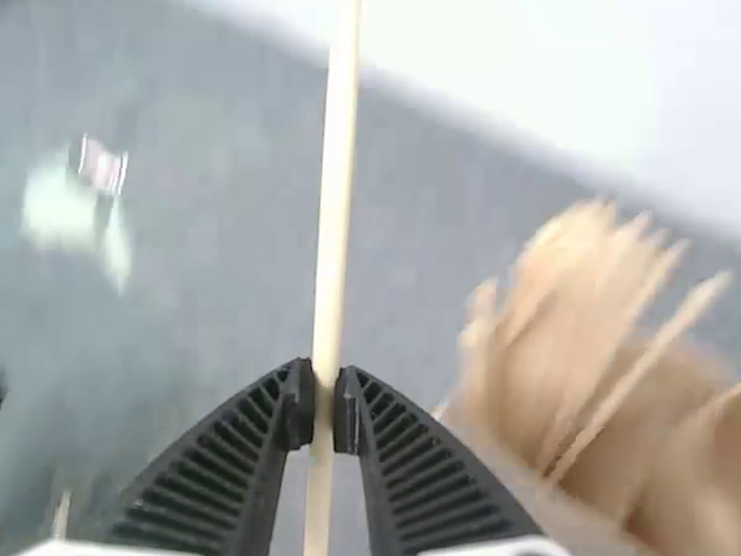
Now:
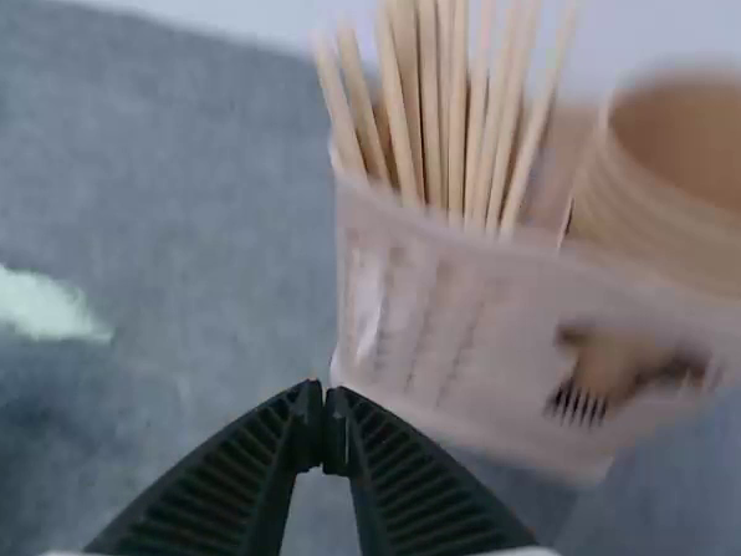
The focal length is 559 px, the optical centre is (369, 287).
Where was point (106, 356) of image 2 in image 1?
hidden
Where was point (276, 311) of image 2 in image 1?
hidden
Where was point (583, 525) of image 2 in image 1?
out of view
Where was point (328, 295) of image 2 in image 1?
hidden
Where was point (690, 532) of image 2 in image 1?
out of view
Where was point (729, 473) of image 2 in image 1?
out of view
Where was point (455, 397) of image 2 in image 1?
out of view
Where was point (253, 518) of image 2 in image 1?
on the gripper
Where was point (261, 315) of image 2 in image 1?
hidden
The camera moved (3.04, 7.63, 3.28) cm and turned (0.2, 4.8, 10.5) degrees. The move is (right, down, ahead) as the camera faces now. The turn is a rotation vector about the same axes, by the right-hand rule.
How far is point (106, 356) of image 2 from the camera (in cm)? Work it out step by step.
Same point in image 1: hidden, so can't triangulate
Estimated depth ≈ 28.9 cm
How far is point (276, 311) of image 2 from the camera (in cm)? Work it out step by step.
Same point in image 1: hidden, so can't triangulate
Estimated depth ≈ 31.1 cm
